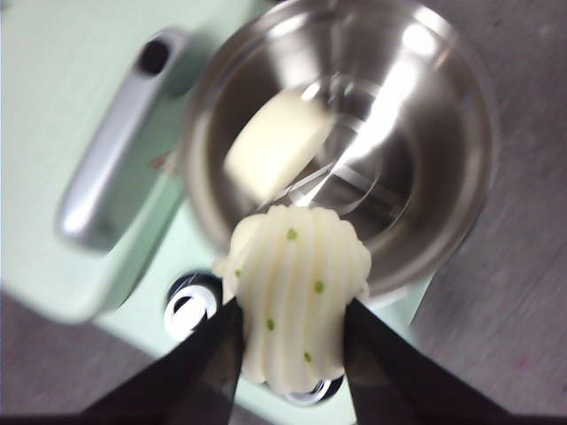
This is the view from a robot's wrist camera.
How much distance separates the camera from the point at 327,231? It's about 11.7 cm away.
How much distance separates the camera from the point at 134,116? It's about 22.4 cm away.
How much distance separates the camera from the point at 335,27? It's about 21.3 cm away.
How much distance separates the camera from the point at 190,127? It's about 20.0 cm away.
How much distance separates the camera from the point at 22,326? It's about 34.9 cm away.
How much distance separates the camera from the point at 109,25? It's about 26.5 cm away.
Distance of the point at 425,125 from the lens? About 21.6 cm from the camera.
Estimate the distance that separates the point at 425,125 and the point at 134,116. Looks like 16.1 cm.
